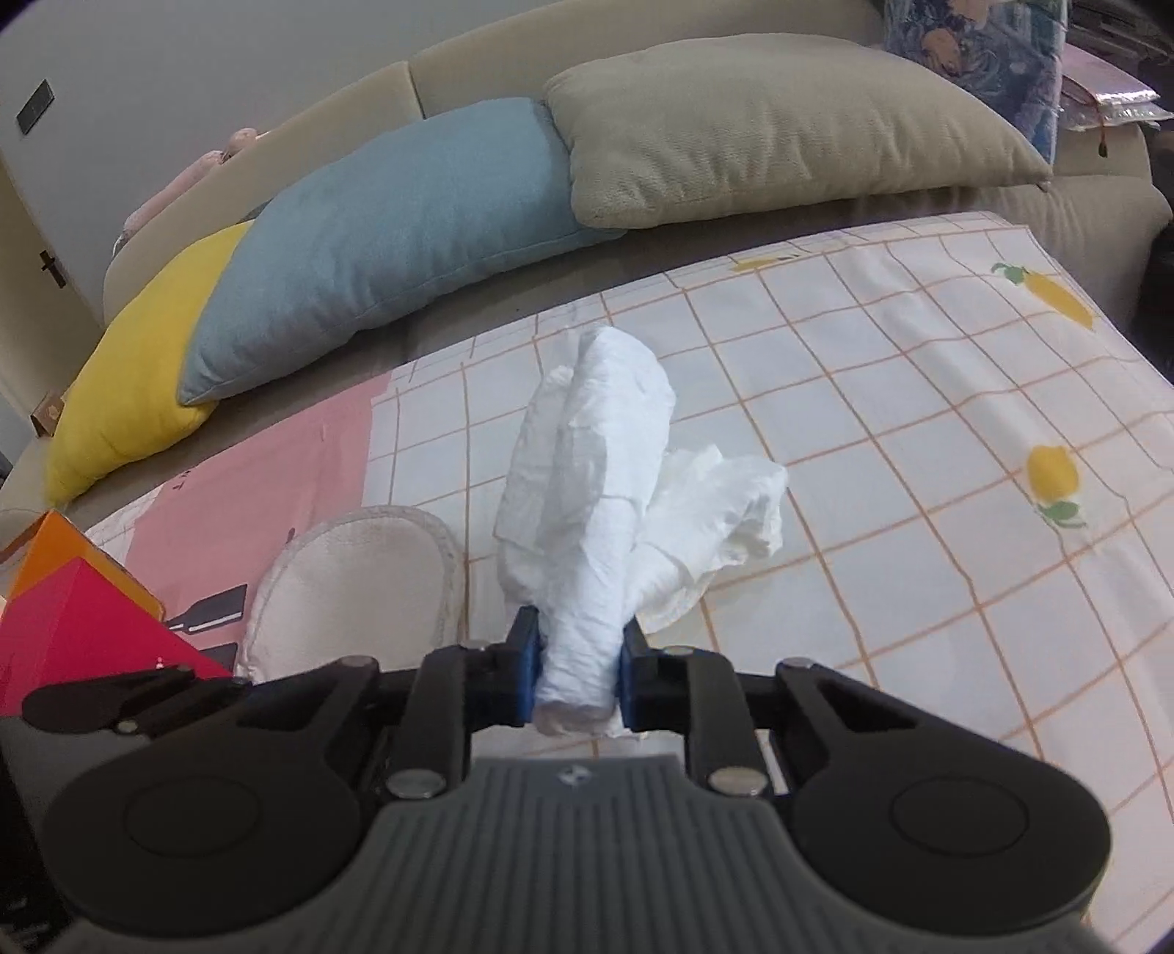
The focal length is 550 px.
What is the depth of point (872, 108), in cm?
31.0
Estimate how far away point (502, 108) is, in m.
0.492
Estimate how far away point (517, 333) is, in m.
0.372
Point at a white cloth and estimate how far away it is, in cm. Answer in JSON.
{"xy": [609, 528], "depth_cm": 12.2}
